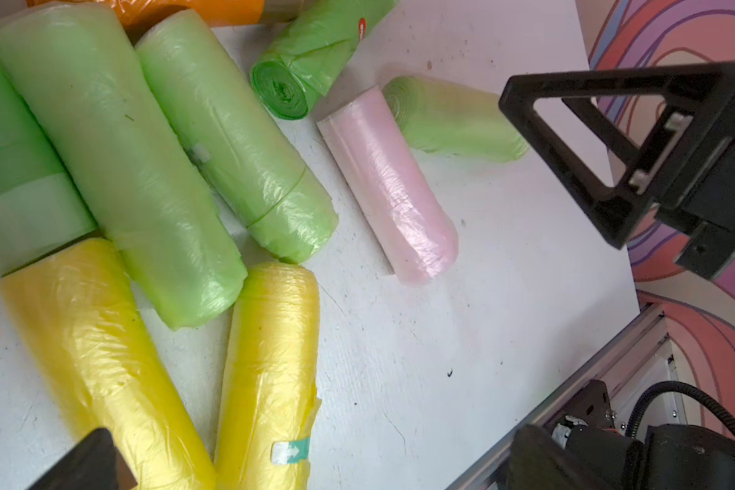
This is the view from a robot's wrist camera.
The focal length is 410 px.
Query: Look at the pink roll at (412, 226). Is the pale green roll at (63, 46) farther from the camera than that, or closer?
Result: Closer.
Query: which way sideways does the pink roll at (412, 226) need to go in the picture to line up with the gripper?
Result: Left.
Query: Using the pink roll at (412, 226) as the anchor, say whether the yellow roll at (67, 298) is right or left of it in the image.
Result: Left.
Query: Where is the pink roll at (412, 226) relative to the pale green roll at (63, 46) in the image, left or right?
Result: Right.
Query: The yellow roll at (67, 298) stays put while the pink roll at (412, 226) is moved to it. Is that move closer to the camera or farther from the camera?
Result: Closer.
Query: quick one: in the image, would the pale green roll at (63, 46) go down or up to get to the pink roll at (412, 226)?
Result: Down.
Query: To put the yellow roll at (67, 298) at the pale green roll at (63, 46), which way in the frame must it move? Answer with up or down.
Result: Up.
